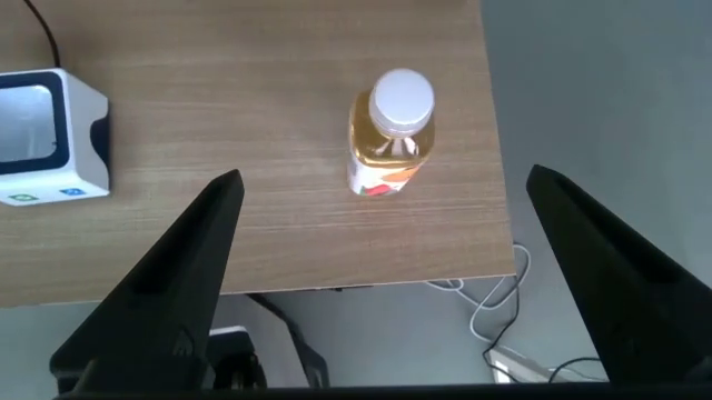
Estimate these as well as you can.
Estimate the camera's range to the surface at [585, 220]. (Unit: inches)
3.6
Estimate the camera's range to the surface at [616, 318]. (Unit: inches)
3.2
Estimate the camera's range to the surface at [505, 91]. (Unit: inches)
48.6
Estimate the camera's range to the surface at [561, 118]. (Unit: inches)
48.5
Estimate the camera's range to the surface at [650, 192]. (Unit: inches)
47.0
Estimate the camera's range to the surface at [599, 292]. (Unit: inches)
3.4
